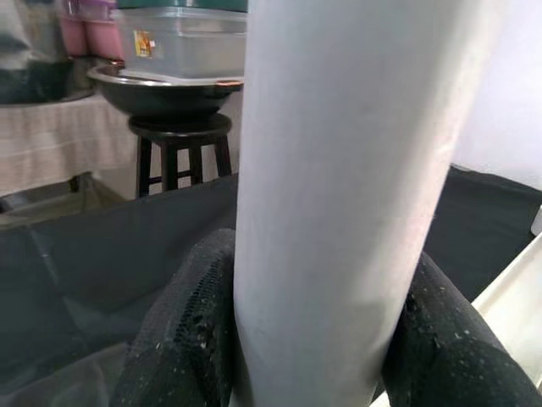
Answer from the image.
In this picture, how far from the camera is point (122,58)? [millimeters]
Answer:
Roughly 735 millimeters from the viewpoint.
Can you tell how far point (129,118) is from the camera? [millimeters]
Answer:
I'd estimate 694 millimeters.
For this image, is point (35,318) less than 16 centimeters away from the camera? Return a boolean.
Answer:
false
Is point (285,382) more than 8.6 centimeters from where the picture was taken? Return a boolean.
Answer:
false
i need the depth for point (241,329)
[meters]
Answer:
Its depth is about 0.066 meters.
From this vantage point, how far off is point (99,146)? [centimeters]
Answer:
I'd say 81.1 centimeters.
